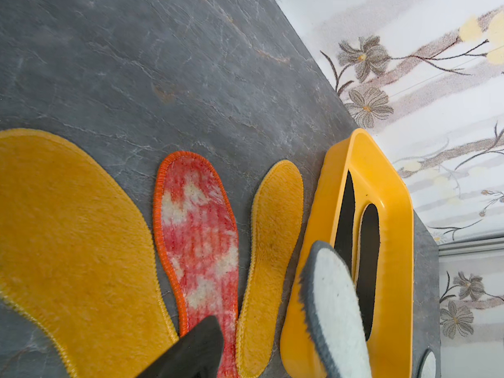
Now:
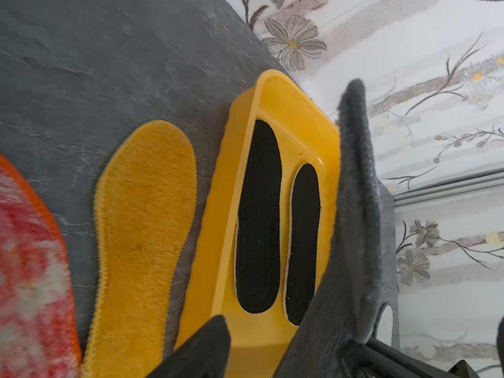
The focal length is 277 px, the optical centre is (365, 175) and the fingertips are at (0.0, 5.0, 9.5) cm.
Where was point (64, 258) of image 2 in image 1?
[237, 244]
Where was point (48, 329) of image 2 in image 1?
[225, 289]
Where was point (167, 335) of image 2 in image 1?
[278, 317]
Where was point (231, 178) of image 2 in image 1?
[332, 205]
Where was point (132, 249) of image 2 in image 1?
[268, 246]
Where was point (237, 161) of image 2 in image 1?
[337, 193]
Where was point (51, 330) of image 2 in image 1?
[227, 290]
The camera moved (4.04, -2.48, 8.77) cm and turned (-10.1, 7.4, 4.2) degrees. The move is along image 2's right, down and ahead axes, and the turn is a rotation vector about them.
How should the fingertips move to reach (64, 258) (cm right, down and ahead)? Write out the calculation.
Match in image 1: (237, 244)
Lens distortion: small
Corrected for the turn = (237, 244) rotated by (10.1, -7.4, -4.2) degrees = (200, 208)
Disparity in x = 200 − 64 = 136 px
Pixels from centre = 200 − 365 = -165 px
Depth = (focal length × move right − pixels from centre × move ahead) ÷ disparity = (277 × 4.04 − (-165) × 8.77) ÷ 136 = (1119.08 − (-1447.05)) ÷ 136 = 2566.13 ÷ 136 = 18.9 cm
Right of the camera ≈ -20.7 cm
Down from the camera ≈ 5.4 cm
From the fingertips = (right, down, depth) − fingertips = (-20.7, 5.4, 18.9) − (0.0, 5.0, 9.5) = (-20.7, 0.4, 9.4) cm
Is that point where the fingertips would close? no
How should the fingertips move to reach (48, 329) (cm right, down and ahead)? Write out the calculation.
Match in image 1: (225, 289)
Lens distortion: small
Corrected for the turn = (225, 289) rotated by (10.1, -7.4, -4.2) degrees = (194, 252)
Disparity in x = 194 − 48 = 146 px
Pixels from centre = 194 − 365 = -171 px
Depth = (focal length × move right − pixels from centre × move ahead) ÷ disparity = (277 × 4.04 − (-171) × 8.77) ÷ 146 = (1119.08 − (-1499.67)) ÷ 146 = 2618.75 ÷ 146 = 17.9 cm
Right of the camera ≈ -20.7 cm
Down from the camera ≈ 9.4 cm
From the fingertips = (right, down, depth) − fingertips = (-20.7, 9.4, 17.9) − (0.0, 5.0, 9.5) = (-20.7, 4.4, 8.4) cm
Is that point where the fingertips would close? no
